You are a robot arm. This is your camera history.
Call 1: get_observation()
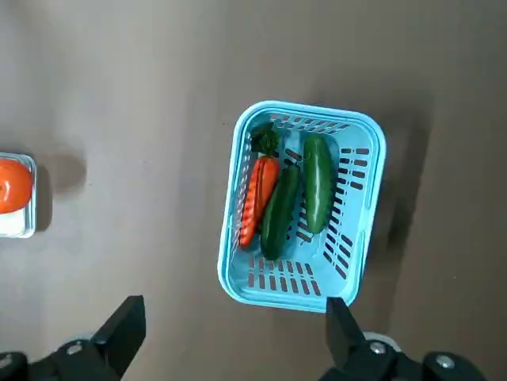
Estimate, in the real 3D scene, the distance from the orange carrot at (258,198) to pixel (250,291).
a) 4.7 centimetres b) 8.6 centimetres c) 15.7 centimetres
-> c) 15.7 centimetres
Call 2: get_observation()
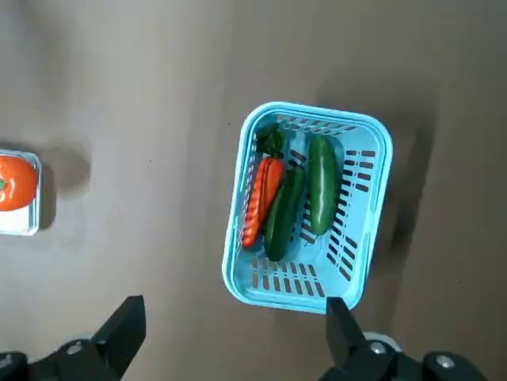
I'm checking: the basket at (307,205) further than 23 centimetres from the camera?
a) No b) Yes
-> b) Yes
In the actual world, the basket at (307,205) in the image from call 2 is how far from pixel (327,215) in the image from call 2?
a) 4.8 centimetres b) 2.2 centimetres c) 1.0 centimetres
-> a) 4.8 centimetres
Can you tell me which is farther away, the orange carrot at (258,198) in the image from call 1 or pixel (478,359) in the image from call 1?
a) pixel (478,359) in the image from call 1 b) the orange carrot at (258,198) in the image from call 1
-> a) pixel (478,359) in the image from call 1
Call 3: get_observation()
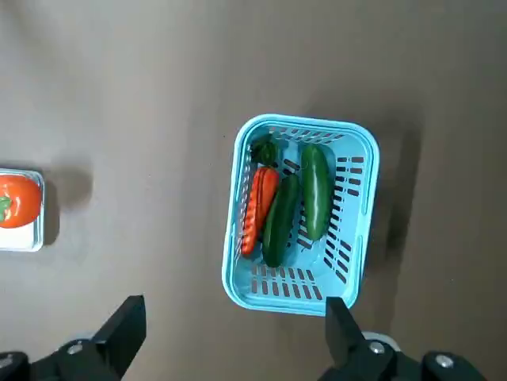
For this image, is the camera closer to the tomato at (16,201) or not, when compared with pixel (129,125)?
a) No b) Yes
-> b) Yes
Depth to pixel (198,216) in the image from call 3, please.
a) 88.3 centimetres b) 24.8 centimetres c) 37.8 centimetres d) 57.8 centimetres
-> d) 57.8 centimetres
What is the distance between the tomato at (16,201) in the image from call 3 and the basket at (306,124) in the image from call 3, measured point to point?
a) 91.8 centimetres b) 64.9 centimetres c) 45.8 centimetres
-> c) 45.8 centimetres
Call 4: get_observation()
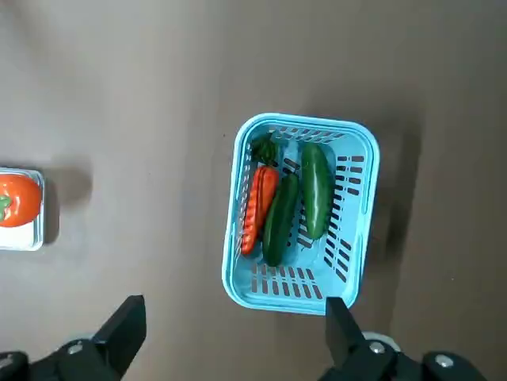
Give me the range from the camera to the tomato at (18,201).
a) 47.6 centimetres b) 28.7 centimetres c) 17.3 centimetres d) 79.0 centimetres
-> a) 47.6 centimetres
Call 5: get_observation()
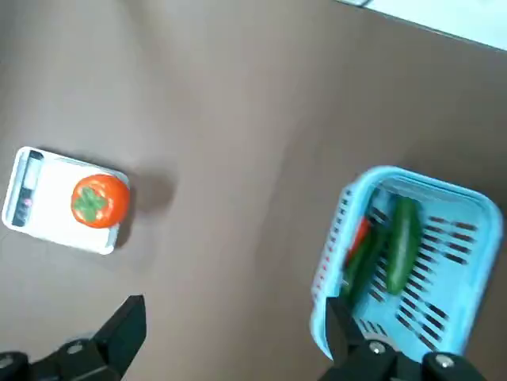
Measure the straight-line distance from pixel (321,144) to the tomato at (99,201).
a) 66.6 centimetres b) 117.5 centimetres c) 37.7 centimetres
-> c) 37.7 centimetres
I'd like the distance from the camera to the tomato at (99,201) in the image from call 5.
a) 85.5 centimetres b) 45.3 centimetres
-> b) 45.3 centimetres
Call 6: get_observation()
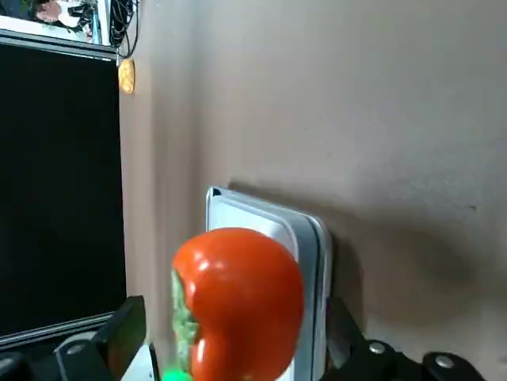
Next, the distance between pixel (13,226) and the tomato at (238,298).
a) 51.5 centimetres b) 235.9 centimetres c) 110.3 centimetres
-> c) 110.3 centimetres
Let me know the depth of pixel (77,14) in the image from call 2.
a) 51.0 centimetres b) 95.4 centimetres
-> a) 51.0 centimetres
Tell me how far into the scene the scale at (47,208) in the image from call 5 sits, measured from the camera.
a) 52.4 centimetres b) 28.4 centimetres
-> a) 52.4 centimetres
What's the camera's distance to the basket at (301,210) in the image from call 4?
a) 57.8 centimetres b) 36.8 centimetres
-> a) 57.8 centimetres
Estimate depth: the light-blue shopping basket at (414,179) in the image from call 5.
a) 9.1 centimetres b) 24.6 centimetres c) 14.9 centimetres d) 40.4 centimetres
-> d) 40.4 centimetres
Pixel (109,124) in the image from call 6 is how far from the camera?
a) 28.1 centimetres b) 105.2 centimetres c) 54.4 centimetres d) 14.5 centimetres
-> b) 105.2 centimetres
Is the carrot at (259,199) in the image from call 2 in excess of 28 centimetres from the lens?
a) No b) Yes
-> b) Yes
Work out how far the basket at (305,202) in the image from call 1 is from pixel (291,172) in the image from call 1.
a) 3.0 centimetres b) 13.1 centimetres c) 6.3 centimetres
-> c) 6.3 centimetres
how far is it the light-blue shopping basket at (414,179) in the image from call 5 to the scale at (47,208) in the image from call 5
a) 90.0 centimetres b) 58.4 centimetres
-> b) 58.4 centimetres
